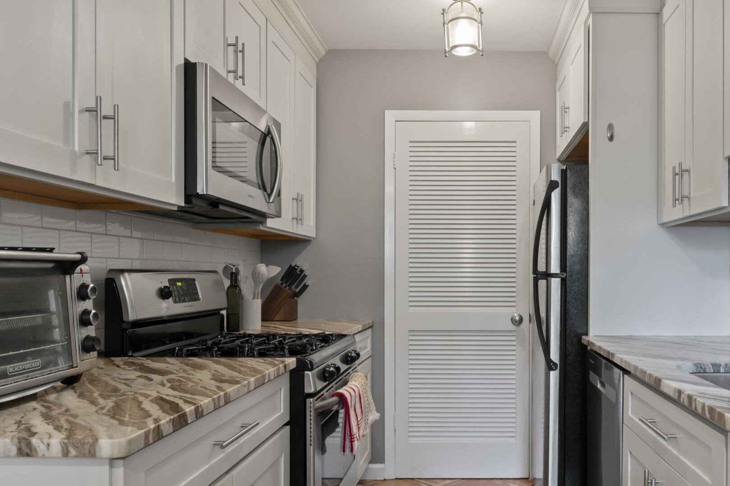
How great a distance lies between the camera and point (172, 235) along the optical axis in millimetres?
2825

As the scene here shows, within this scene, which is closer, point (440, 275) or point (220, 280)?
point (220, 280)

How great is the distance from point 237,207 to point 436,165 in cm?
164

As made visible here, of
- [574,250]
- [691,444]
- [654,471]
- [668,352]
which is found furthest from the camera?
[574,250]

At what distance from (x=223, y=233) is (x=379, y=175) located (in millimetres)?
1000

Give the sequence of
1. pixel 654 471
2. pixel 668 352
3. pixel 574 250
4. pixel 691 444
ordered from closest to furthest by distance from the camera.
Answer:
pixel 691 444 < pixel 654 471 < pixel 668 352 < pixel 574 250

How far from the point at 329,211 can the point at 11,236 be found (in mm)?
2148

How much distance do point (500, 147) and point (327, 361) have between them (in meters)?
1.96

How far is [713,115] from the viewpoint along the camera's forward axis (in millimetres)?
2068

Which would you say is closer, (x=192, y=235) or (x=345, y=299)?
(x=192, y=235)

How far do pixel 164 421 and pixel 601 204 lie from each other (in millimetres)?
2037

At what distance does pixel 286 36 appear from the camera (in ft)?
10.9

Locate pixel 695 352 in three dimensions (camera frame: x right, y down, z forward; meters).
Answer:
(1.14, 0.38, 2.06)

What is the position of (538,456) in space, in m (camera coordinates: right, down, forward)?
(0.85, 1.06, 3.03)

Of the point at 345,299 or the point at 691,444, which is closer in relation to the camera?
the point at 691,444

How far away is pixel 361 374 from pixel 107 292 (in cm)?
106

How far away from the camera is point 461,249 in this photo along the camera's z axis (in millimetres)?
3753

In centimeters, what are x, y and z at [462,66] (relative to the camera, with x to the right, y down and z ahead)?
(59, -104, 385)

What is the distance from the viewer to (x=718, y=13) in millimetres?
2038

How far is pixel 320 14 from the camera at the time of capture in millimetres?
3459

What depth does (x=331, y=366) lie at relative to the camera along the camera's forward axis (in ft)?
7.68

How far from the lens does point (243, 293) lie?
3237 millimetres

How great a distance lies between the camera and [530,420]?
348 cm
